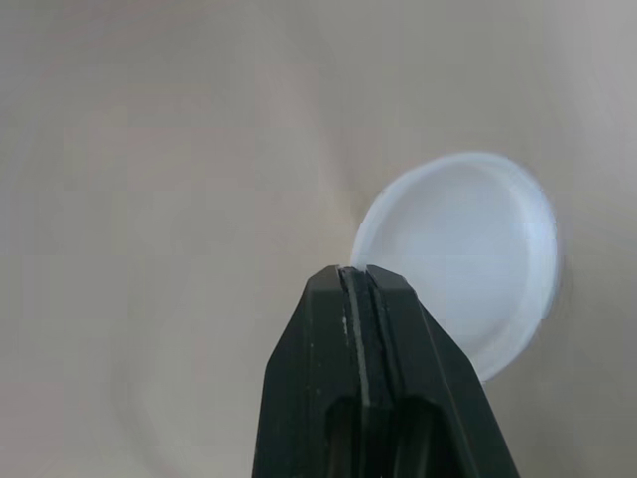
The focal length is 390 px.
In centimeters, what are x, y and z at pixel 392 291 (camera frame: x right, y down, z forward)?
(1.4, 1.0, 7.4)

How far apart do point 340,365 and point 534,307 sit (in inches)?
3.49

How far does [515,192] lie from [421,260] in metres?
0.034

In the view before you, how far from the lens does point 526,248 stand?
11.7cm

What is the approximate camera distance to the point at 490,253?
0.380 feet

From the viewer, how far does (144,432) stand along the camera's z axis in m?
0.126

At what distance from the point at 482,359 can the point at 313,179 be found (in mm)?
78

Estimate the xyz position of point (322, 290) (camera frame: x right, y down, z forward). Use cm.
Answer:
(0.1, 0.9, 7.4)

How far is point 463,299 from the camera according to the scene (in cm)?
11.8

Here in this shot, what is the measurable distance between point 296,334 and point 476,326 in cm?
7.3

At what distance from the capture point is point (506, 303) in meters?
0.119

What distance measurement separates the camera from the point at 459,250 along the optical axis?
11.5 centimetres

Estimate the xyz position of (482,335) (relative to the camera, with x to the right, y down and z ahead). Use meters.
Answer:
(0.050, 0.029, 0.119)

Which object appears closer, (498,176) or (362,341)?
(362,341)

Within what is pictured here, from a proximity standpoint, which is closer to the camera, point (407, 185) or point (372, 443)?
point (372, 443)

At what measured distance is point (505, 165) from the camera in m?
0.112

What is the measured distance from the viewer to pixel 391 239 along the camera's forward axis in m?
0.112

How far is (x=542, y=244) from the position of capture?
118 mm

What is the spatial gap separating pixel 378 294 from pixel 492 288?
6.2 cm

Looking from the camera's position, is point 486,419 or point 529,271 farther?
point 529,271
